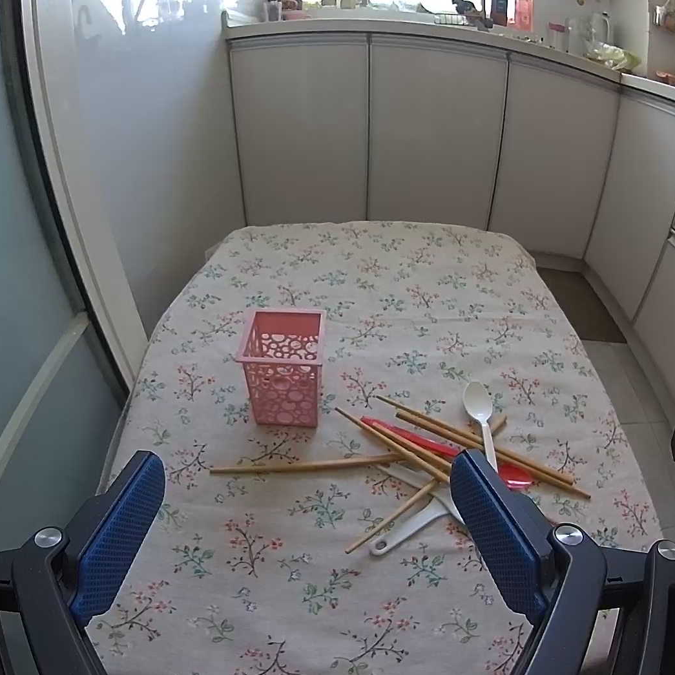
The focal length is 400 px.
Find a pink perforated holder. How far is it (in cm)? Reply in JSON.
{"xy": [276, 388], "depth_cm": 37.7}
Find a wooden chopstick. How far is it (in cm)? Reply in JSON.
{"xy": [434, 482], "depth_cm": 34.7}
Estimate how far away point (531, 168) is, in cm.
100.1
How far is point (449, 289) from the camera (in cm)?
60.4
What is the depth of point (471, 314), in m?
0.553
